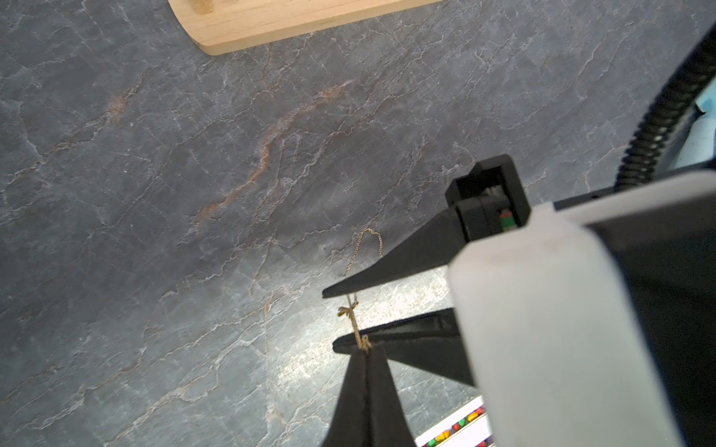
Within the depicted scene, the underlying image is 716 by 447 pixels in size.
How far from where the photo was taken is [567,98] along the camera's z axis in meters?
0.26

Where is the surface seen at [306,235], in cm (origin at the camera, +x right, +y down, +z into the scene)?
(-4.7, 1.2, 21.7)

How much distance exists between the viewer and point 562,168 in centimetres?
26.1

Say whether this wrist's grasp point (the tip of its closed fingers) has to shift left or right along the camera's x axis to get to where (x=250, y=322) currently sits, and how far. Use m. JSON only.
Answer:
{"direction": "left", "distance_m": 0.091}

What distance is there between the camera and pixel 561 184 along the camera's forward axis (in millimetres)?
260

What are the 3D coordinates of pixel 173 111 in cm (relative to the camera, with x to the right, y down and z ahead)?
(-15.1, -8.2, 20.2)

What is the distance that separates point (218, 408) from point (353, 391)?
0.649ft

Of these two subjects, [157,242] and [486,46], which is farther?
[486,46]

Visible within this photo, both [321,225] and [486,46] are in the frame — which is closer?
[321,225]

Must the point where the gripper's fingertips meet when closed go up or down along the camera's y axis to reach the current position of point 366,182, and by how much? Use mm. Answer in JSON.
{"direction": "up", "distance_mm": 82}

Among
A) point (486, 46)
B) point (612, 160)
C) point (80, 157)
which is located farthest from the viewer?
point (612, 160)

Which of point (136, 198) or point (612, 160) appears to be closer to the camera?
point (136, 198)

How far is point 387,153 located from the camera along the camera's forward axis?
0.23 metres

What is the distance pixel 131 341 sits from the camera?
19.4cm

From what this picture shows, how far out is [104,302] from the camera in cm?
19.2

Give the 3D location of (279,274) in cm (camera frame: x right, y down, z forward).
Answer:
(-6.9, 4.3, 21.2)

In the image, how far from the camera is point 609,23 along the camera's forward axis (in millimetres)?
276

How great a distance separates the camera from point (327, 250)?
0.720ft

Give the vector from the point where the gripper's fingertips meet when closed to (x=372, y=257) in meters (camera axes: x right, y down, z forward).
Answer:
(0.010, -0.019, 0.131)

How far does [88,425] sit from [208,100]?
0.25 meters

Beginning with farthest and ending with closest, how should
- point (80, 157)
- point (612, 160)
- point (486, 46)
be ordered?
1. point (612, 160)
2. point (486, 46)
3. point (80, 157)

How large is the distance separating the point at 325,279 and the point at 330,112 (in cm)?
13.8

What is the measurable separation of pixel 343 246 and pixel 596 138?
0.957 feet

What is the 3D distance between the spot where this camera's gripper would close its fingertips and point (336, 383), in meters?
0.15

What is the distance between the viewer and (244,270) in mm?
208

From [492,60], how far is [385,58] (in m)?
0.11

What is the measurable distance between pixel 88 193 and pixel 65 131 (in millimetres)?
47
